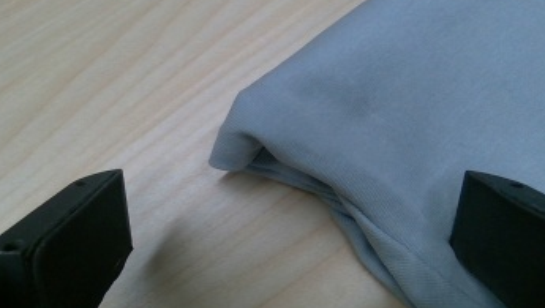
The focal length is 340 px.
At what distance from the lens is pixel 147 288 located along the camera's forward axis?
0.10 metres

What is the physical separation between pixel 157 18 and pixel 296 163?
0.316ft

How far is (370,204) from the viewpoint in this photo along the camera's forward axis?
0.09 m

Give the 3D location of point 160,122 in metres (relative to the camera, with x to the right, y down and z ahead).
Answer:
(-0.040, -0.011, 0.122)

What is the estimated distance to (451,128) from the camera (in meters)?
0.10

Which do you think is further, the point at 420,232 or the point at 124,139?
the point at 124,139

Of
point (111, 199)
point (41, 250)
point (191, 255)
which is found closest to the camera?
point (41, 250)

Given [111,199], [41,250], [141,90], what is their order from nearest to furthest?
[41,250]
[111,199]
[141,90]

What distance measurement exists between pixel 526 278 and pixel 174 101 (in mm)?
113

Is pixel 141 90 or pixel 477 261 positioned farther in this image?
pixel 141 90

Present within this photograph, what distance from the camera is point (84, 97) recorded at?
12.9cm

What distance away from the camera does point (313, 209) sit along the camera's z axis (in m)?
0.11

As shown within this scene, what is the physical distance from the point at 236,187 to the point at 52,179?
0.07m

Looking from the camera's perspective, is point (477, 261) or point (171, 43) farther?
point (171, 43)

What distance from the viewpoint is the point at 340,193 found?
0.297ft

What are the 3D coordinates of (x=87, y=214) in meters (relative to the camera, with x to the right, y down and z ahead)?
(-0.038, 0.012, 0.069)

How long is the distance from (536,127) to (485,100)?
0.051 ft

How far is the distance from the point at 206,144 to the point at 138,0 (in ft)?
0.26

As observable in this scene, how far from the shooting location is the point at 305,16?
0.14m

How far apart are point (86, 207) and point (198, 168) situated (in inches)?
1.88

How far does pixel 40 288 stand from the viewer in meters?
0.06

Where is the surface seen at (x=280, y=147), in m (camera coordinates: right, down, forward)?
(0.002, -0.002, 0.089)

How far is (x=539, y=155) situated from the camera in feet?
0.32
